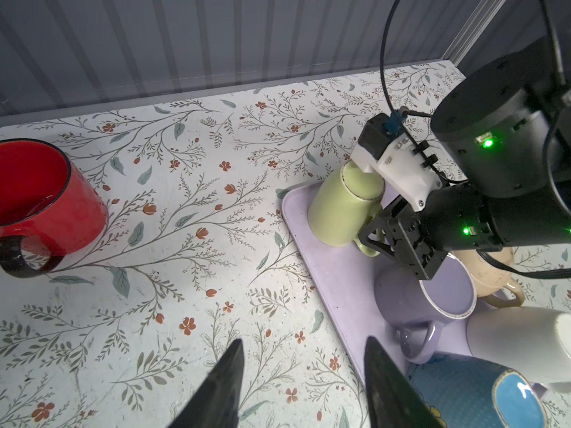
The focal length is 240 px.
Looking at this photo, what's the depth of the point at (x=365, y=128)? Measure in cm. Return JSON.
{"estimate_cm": 22.8}
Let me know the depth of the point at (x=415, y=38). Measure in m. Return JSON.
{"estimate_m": 0.587}
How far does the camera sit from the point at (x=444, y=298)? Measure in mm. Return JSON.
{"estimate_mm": 247}
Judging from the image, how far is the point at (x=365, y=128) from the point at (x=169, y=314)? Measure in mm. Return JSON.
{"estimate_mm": 283}
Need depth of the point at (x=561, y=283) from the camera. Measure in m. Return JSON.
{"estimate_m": 0.384}
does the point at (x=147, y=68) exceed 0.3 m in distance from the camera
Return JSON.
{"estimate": true}
